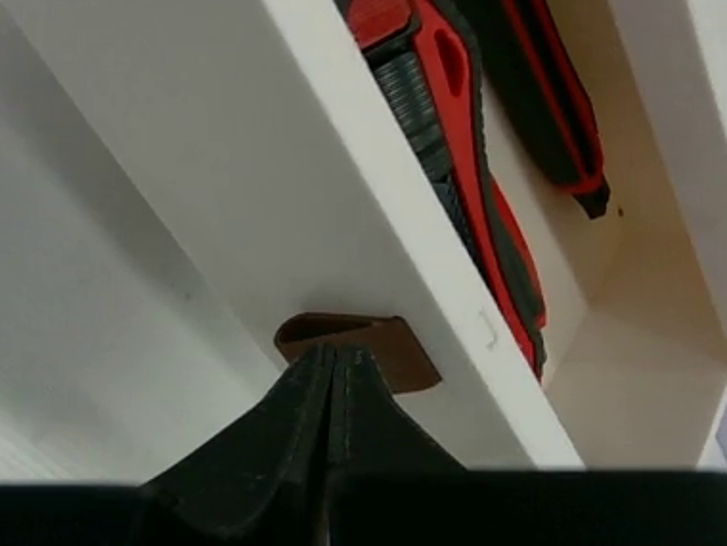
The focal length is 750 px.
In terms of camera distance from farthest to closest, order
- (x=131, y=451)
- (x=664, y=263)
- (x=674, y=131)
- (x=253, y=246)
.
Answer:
(x=131, y=451), (x=664, y=263), (x=674, y=131), (x=253, y=246)

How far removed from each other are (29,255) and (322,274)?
0.649ft

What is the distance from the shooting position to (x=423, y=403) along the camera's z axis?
0.174 m

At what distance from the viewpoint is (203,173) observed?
152 millimetres

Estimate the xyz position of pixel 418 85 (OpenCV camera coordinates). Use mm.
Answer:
(13, -44, 174)

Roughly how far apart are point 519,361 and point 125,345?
0.736 ft

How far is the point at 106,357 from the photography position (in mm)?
331

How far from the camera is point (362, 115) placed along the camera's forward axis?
0.434ft

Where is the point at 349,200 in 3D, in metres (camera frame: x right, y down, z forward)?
(-0.003, -0.013, 0.139)

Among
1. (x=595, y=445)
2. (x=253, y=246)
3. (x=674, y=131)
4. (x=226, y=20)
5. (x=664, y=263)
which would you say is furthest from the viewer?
(x=664, y=263)

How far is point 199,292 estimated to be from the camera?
0.367 m

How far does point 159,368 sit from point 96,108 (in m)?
0.216

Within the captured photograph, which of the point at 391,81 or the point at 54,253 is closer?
the point at 391,81

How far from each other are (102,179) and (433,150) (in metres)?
0.203

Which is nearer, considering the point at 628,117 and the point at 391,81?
the point at 391,81

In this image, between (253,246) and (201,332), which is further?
(201,332)

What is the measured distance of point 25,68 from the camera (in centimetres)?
30.8

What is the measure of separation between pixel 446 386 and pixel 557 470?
13.3 cm

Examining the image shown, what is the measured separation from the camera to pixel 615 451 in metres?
0.254

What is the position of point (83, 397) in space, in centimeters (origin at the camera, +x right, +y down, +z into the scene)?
(-12.1, 5.4, 32.3)

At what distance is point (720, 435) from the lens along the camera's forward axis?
88.0cm

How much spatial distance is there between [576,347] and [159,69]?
0.215 m

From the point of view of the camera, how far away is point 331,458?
0.088 meters
